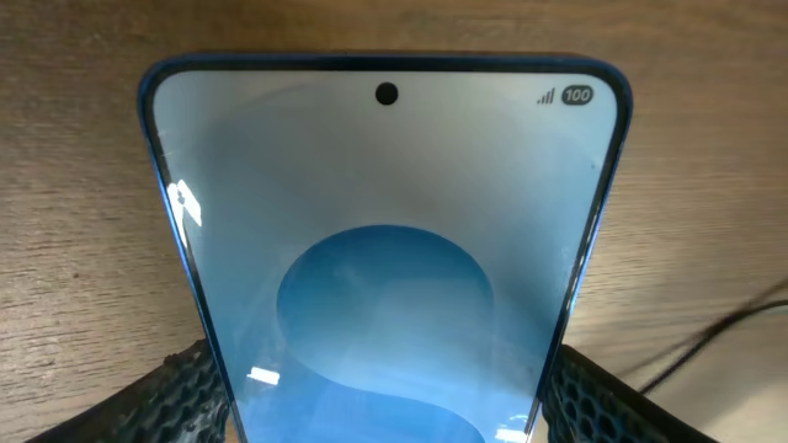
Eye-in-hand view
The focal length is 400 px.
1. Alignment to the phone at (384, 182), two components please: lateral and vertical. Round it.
left: 0 cm, up: 5 cm
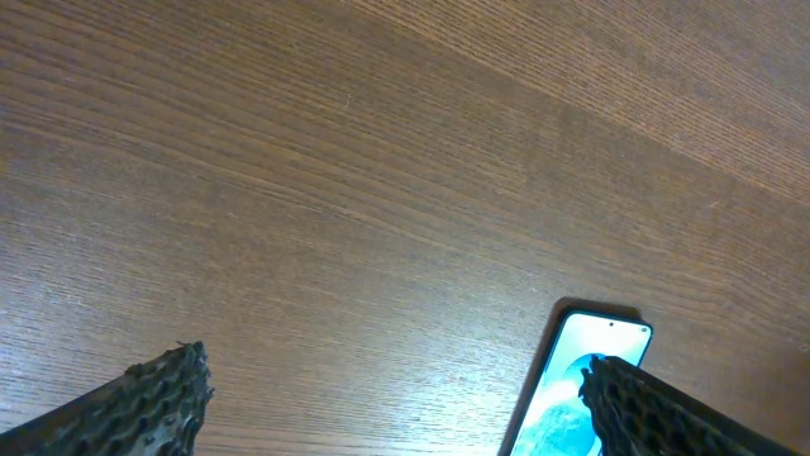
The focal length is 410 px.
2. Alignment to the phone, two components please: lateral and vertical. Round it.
right: 11 cm, down: 19 cm
